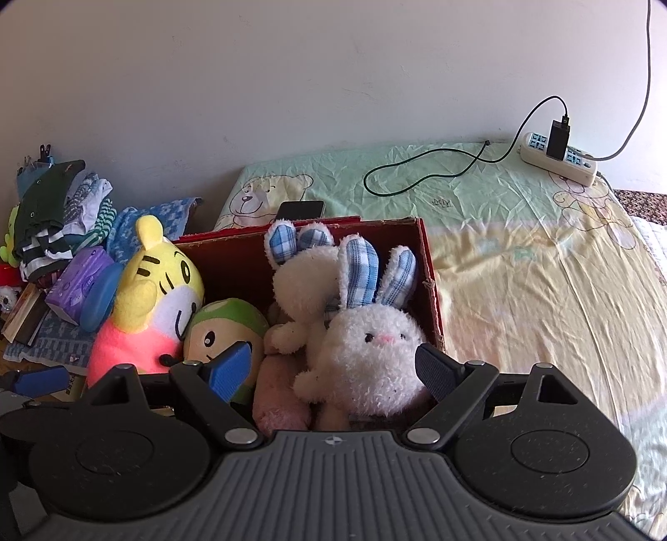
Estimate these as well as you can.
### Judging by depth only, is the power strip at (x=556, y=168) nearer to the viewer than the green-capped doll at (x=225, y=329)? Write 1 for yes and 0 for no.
0

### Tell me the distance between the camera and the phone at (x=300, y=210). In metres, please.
The estimated depth of the phone at (x=300, y=210) from the camera is 0.478 metres.

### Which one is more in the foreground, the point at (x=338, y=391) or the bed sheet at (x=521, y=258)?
Of the point at (x=338, y=391) and the bed sheet at (x=521, y=258), nearest the camera position is the point at (x=338, y=391).

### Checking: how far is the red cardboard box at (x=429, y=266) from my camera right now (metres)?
The red cardboard box at (x=429, y=266) is at a depth of 0.224 metres.

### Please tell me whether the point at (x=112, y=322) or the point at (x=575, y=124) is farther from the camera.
Comparing the point at (x=575, y=124) and the point at (x=112, y=322), the more distant object is the point at (x=575, y=124).

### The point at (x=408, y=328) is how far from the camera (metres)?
The distance between the camera and the point at (x=408, y=328) comes out to 0.190 metres.

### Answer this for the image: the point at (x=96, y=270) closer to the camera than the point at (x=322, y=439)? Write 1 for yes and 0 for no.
0

